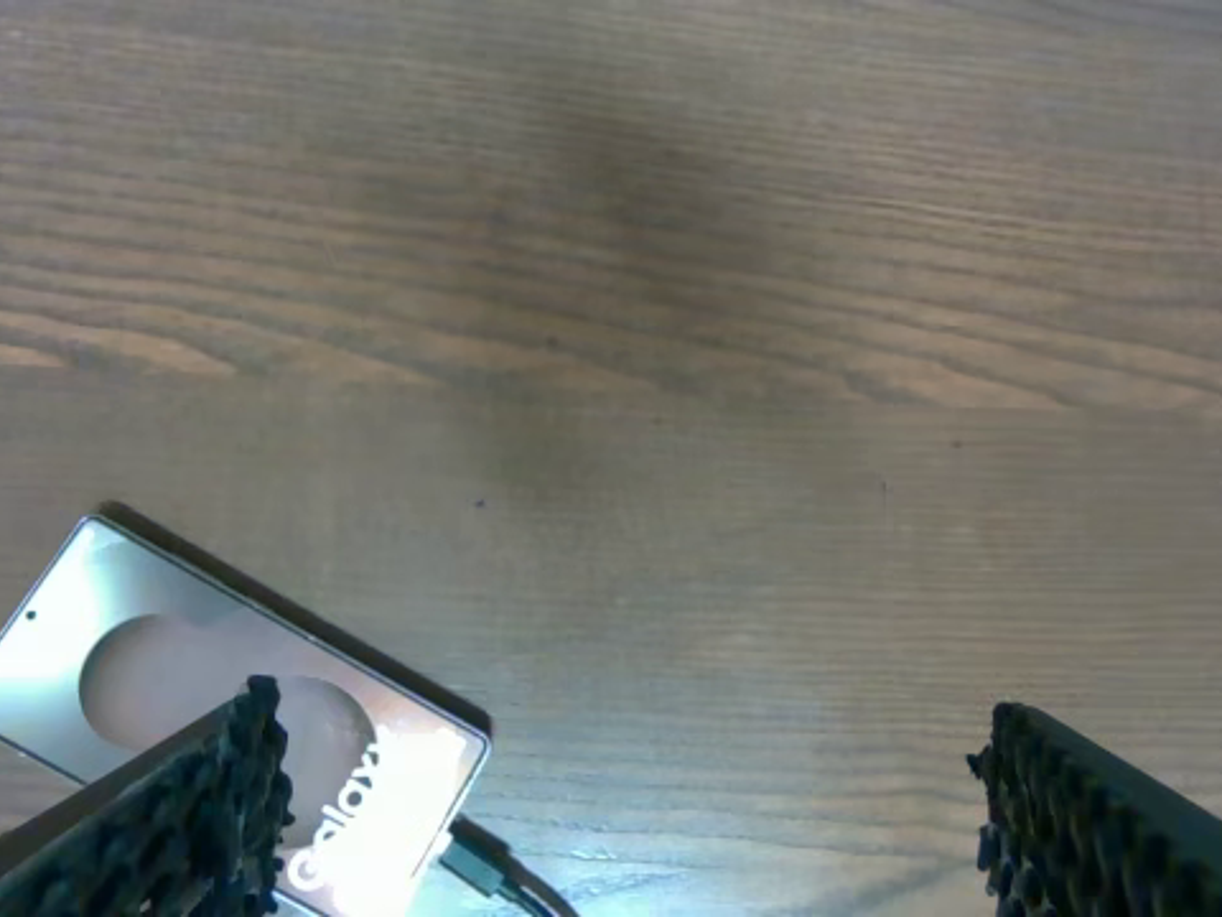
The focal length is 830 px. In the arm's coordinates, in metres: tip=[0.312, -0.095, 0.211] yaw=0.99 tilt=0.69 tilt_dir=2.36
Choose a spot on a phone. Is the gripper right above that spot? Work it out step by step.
Phone: pixel (143, 632)
Spot straight below the gripper: (557, 678)
Gap right in the image: about -0.141 m
Gap up in the image: about 0.014 m
Image right, in the arm's axes = (cos(yaw), sin(yaw)) = (cos(0.99), sin(0.99)) = (0.549, 0.836)
Image up, in the arm's axes = (-sin(yaw), cos(yaw)) = (-0.836, 0.549)
Move = gap right * image right + gap up * image up = -0.141 * (0.549, 0.836) + 0.014 * (-0.836, 0.549) = (-0.089, -0.110) m
Target = tip + move = (0.312, -0.095) + (-0.089, -0.110) = (0.223, -0.205) m
Distance to move = sqrt((-0.089)^2 + (-0.110)^2) = 0.141 m
Lined up (within 0.02 m)? 0.141 >= 0.02, so no
